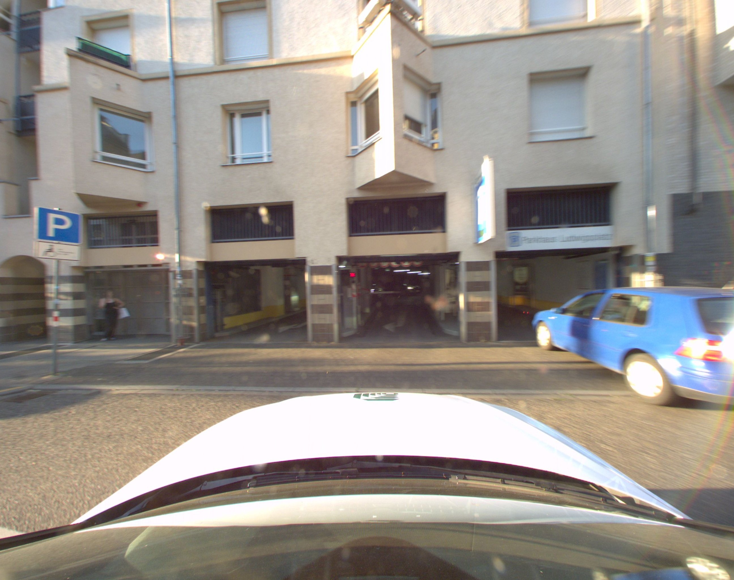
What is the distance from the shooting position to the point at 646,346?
3432mm

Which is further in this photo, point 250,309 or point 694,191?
point 250,309

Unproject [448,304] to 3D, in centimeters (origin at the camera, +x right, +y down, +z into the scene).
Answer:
(320, 67, 1150)

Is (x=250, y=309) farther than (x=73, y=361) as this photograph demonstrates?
Yes

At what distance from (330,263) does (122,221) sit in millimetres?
6474

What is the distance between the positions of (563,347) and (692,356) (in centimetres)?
231

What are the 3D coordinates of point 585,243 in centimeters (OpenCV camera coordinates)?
(527, -108, 677)

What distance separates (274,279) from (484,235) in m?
9.48

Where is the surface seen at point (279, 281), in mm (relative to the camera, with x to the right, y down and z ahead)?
(-4302, -319, 12799)

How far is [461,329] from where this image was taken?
6932 mm

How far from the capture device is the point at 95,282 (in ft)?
31.8

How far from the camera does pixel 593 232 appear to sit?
6.75 m

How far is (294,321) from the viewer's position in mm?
11607

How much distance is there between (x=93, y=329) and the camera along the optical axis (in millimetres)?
9658

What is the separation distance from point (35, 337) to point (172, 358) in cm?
750

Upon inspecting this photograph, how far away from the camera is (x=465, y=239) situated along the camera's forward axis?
6911 mm

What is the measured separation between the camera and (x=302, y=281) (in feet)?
54.9

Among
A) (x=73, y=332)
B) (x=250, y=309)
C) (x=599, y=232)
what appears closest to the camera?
(x=599, y=232)

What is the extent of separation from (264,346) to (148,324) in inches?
219

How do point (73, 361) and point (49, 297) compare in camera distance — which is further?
point (49, 297)

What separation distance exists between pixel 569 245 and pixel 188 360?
30.7 ft

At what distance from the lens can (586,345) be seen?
4.60m

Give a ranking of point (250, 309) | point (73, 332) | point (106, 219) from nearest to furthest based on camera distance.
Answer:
point (73, 332) → point (106, 219) → point (250, 309)
